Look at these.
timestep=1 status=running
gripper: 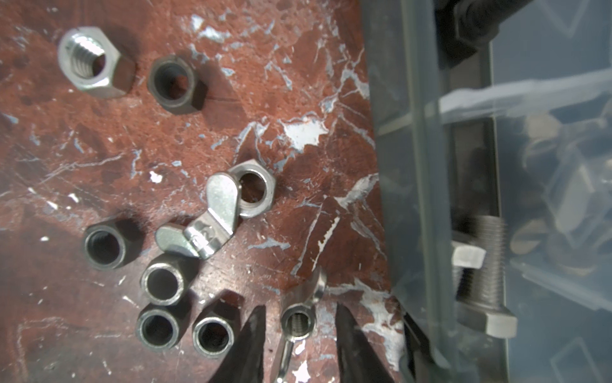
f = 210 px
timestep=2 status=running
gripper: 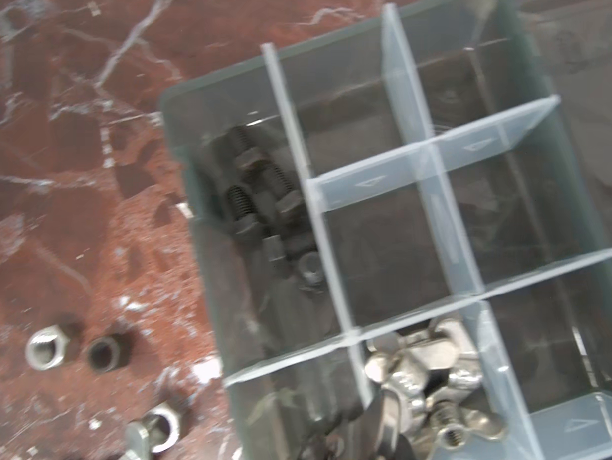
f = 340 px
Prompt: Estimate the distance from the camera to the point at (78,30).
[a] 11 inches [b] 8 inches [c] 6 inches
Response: [a] 11 inches

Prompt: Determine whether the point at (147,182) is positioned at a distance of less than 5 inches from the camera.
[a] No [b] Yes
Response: [a] No

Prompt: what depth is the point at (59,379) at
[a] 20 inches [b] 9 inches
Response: [b] 9 inches

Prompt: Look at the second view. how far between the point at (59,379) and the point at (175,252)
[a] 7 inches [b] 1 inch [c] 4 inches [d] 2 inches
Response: [c] 4 inches

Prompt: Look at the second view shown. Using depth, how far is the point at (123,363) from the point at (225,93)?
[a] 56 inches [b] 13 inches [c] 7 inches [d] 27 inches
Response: [c] 7 inches

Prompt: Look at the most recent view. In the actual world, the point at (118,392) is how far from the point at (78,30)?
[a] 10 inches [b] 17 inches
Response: [a] 10 inches

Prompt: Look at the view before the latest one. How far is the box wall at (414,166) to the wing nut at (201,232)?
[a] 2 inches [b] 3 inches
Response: [b] 3 inches

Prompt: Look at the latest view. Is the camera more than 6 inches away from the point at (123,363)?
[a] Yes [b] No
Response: [a] Yes

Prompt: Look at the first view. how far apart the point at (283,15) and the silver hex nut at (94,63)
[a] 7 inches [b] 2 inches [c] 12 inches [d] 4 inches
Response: [d] 4 inches

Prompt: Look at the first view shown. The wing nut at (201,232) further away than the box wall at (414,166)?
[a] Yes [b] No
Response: [a] Yes

